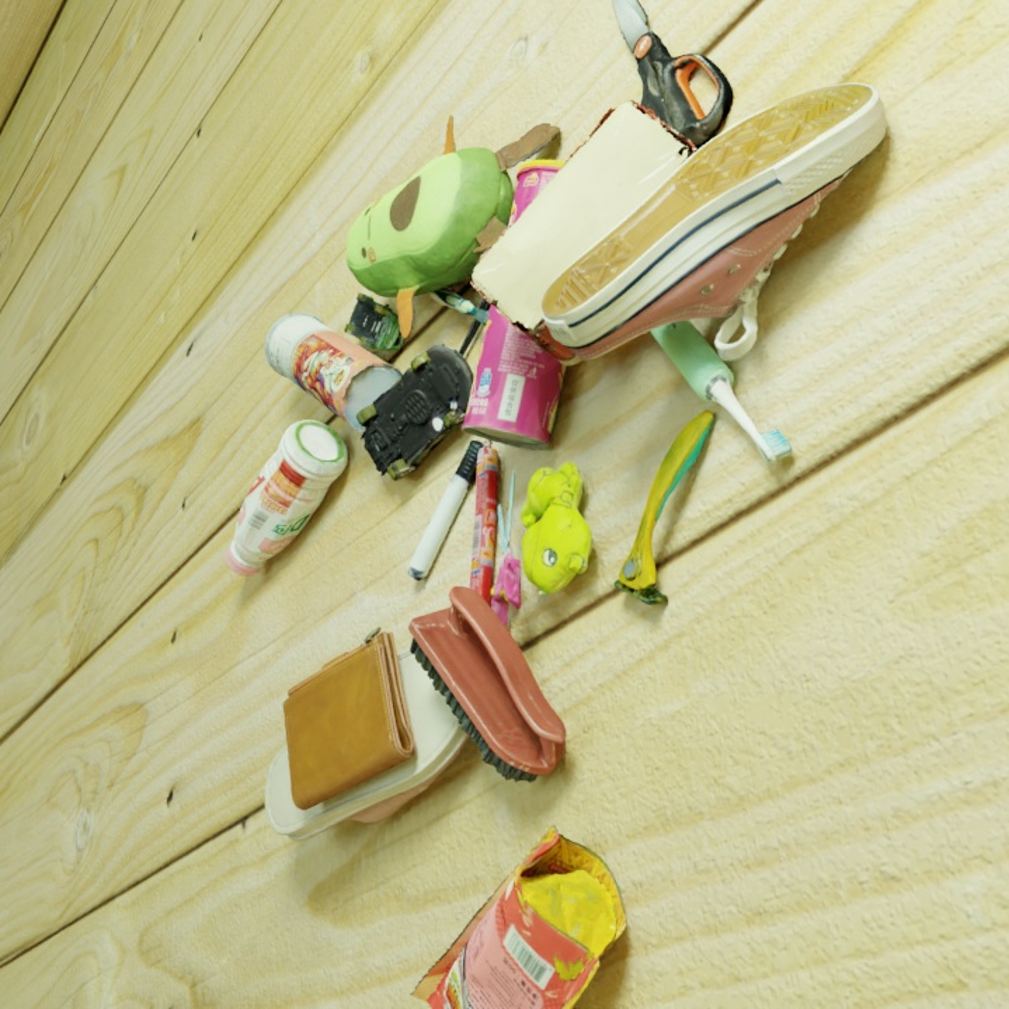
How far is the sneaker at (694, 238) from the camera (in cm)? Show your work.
Edges: (574, 358), (869, 87)
Actual size across the line of sight ≈ 25.2 cm
Size in pixels = √((869 − 574)² + (358 − 87)²) = 401 px
Focal length ≈ 1290 px
Depth = focal length × actual size ÷ size in pixels = 1290 × 25.2 ÷ 401 = 81.1 cm
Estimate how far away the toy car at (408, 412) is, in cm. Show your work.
Edges: (369, 455), (467, 365)
Actual size across the line of sight ≈ 11.6 cm
Size in pixels = √((467 − 369)² + (455 − 365)²) = 133 px
Depth = focal length × actual size ÷ size in pixels = 1290 × 11.6 ÷ 133 = 112.5 cm
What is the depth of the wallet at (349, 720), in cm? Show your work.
Edges: (388, 633), (298, 807)
Actual size across the line of sight ≈ 15.6 cm
Size in pixels = √((388 − 298)² + (807 − 633)²) = 196 px
Depth = focal length × actual size ÷ size in pixels = 1290 × 15.6 ÷ 196 = 102.7 cm
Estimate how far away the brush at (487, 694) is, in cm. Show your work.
Edges: (440, 609), (550, 773)
Actual size across the line of sight ≈ 14.0 cm
Size in pixels = √((550 − 440)² + (773 − 609)²) = 197 px
Depth = focal length × actual size ÷ size in pixels = 1290 × 14.0 ÷ 197 = 91.7 cm
